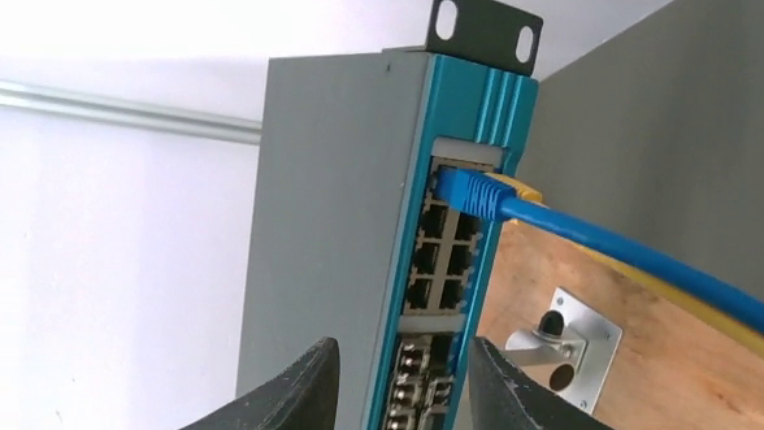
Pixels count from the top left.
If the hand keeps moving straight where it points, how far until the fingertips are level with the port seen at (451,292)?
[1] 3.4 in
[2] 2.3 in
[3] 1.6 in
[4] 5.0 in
[3]
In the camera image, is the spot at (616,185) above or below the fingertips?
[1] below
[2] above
[2]
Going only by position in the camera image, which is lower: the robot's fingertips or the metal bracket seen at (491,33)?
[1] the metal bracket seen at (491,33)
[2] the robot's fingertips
[2]
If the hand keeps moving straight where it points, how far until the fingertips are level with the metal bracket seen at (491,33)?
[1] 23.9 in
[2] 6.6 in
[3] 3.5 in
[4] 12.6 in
[3]
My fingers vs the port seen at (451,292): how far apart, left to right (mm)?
right by 18 mm
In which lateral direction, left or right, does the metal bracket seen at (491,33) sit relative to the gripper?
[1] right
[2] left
[1]
